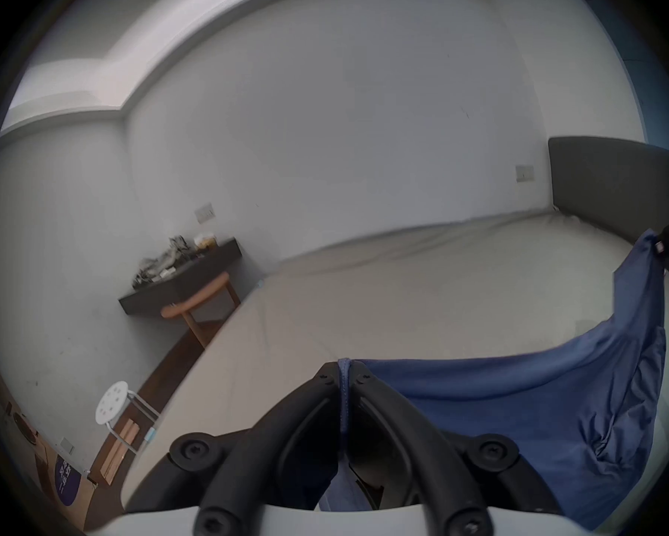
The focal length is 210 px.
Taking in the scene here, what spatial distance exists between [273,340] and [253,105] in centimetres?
131.0

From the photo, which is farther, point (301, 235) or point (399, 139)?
point (301, 235)

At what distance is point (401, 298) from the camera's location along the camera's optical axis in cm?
63.5

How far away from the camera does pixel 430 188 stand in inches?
42.74

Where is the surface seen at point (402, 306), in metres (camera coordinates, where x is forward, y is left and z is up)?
(0.598, -0.201, -0.113)

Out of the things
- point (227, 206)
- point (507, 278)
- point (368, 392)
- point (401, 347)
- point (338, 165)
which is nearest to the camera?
point (368, 392)

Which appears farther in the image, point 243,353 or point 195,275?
point 195,275

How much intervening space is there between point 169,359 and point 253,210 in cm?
150.9

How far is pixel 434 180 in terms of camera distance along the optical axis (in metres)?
1.064

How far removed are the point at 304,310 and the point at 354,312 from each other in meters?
0.192

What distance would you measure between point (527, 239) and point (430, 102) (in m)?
0.893

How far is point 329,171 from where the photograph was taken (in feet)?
3.709

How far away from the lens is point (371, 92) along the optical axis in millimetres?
904

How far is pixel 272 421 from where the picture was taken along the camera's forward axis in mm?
60

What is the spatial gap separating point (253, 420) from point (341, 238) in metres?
1.079

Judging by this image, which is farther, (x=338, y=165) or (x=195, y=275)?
(x=338, y=165)

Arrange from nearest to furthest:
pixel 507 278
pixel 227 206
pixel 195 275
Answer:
pixel 507 278
pixel 195 275
pixel 227 206

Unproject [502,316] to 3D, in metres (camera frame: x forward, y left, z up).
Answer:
(0.417, -0.424, -0.121)

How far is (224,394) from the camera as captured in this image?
45.0cm

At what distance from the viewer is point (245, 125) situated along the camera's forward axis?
1054 millimetres

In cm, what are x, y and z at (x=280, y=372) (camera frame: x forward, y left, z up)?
(49.3, 14.2, -26.6)

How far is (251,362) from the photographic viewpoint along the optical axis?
554 mm

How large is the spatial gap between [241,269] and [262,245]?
287 mm
